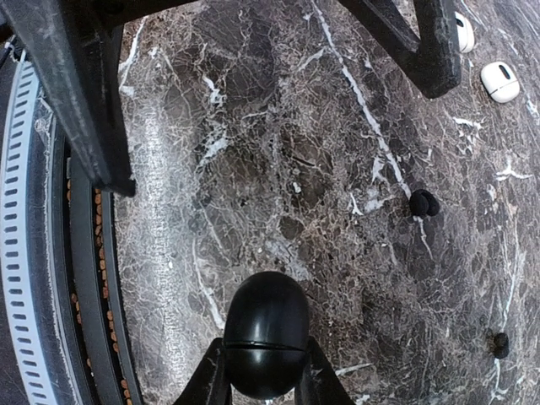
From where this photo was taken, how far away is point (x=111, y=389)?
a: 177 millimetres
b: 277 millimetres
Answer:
a
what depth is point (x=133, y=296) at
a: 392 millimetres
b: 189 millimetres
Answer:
b
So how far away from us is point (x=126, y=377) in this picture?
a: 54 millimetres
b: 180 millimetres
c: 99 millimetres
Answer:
b
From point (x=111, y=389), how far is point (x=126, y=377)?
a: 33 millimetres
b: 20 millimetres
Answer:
b
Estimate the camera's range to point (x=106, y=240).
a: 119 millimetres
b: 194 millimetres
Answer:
b
